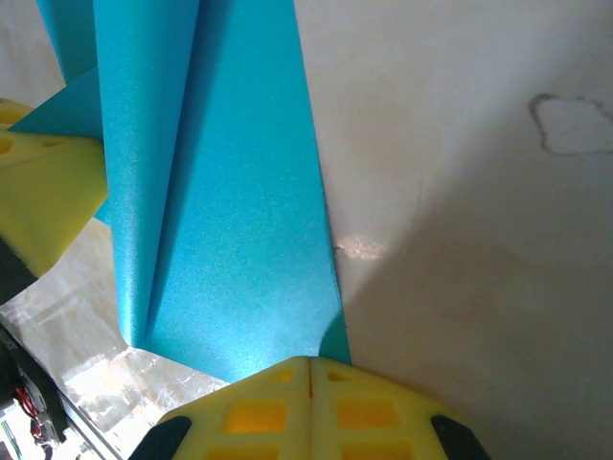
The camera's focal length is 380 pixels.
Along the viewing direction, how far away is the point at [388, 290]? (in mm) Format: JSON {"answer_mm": 72}
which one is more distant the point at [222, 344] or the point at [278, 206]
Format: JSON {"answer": "point at [222, 344]"}
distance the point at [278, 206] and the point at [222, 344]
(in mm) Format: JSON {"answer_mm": 56}
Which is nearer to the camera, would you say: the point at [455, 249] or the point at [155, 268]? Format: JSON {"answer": "point at [455, 249]"}
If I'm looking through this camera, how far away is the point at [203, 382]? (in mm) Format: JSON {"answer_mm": 135}
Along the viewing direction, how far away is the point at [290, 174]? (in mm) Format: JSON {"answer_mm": 77}
